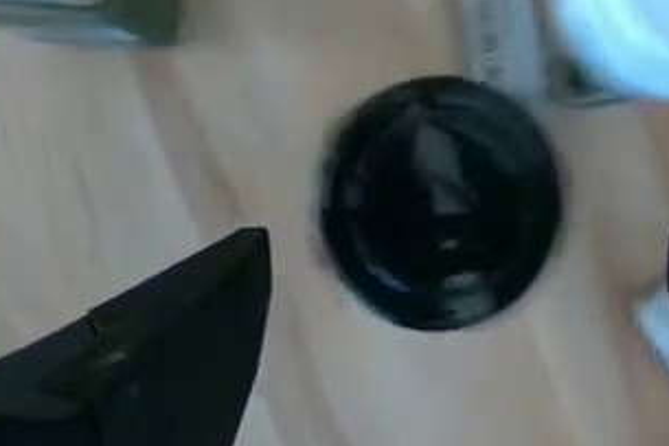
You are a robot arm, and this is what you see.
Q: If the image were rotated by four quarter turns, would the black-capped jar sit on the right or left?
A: right
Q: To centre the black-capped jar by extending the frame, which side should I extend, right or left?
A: right
